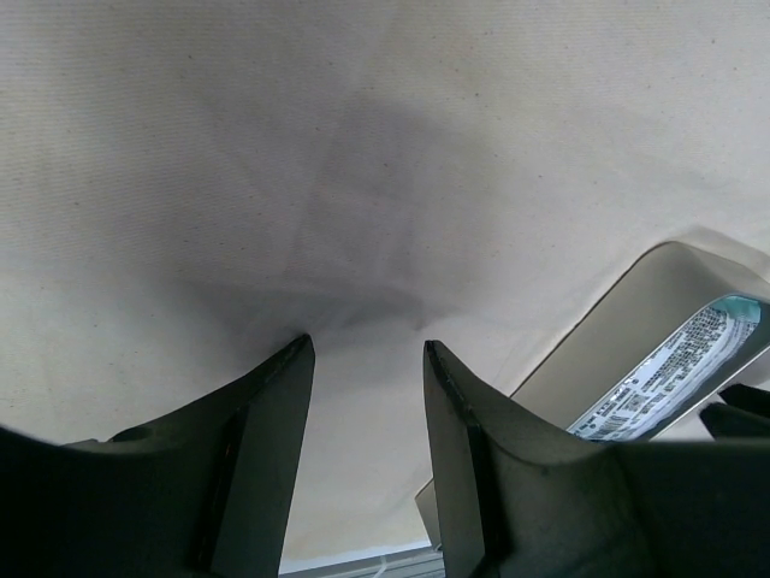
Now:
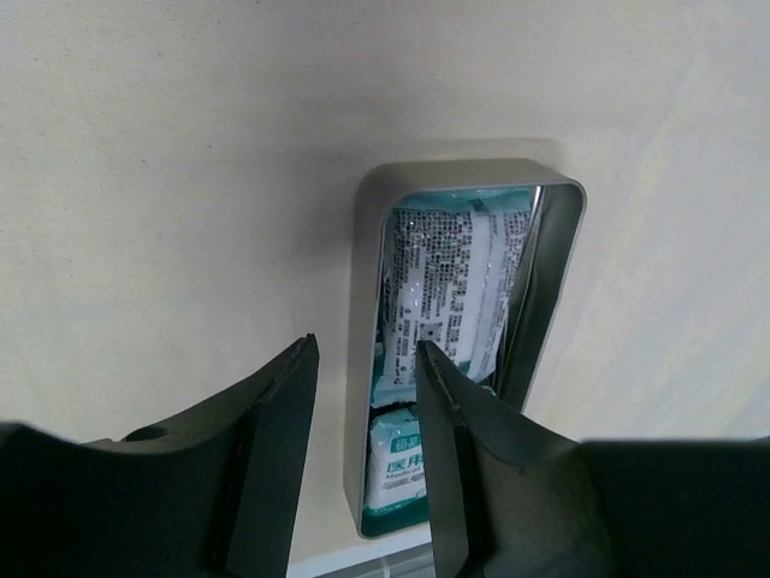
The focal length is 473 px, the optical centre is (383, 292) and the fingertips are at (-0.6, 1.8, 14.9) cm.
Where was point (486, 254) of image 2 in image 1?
[717, 352]
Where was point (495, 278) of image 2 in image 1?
[707, 372]
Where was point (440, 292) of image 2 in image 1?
[669, 373]
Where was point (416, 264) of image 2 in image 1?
[671, 346]
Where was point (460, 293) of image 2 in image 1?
[680, 377]
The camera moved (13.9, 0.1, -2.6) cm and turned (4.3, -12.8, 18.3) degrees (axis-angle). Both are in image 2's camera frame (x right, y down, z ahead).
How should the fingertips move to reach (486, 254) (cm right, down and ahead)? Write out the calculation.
In image 1: (717, 352)
Lens distortion: small
With the camera's turn undone = (717, 352) rotated by (-4.3, 12.8, -18.3) degrees = (918, 253)
Shift in x = 918 - 486 = 432 px
Pixels from centre = 918 - 383 = 535 px
Depth = (focal length * move right - pixels from centre * move ahead) / shift = (473 * 13.9 - 535 * (-2.6)) / 432 = (6574.7 - (-1391)) / 432 = 7965.7 / 432 = 18.4 cm
Right of the camera = (x - centre x) * depth / focal length = (486 - 383) * 18.4 / 473 = 4.0 cm
Down from the camera = (y - centre y) * depth / focal length = (254 - 292) * 18.4 / 473 = -1.5 cm
From the fingertips = (right, down, depth) - fingertips = (4.0, -1.5, 18.4) - (-0.6, 1.8, 14.9) = (4.6, -3.3, 3.5) cm
Would the fingertips close on that exact spot? no
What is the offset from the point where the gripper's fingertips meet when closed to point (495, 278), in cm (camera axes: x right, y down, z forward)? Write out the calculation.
In image 1: (707, 372)
Lens distortion: small
With the camera's turn undone = (707, 372) rotated by (-4.3, 12.8, -18.3) degrees = (915, 280)
Shift in x = 915 - 495 = 420 px
Pixels from centre = 915 - 383 = 532 px
Depth = (focal length * move right - pixels from centre * move ahead) / shift = (473 * 13.9 - 532 * (-2.6)) / 420 = (6574.7 - (-1383.2)) / 420 = 7957.9 / 420 = 18.9 cm
Right of the camera = (x - centre x) * depth / focal length = (495 - 383) * 18.9 / 473 = 4.5 cm
Down from the camera = (y - centre y) * depth / focal length = (278 - 292) * 18.9 / 473 = -0.6 cm
From the fingertips = (right, down, depth) - fingertips = (4.5, -0.6, 18.9) - (-0.6, 1.8, 14.9) = (5.1, -2.4, 4.0) cm
Would the fingertips close on that exact spot? no
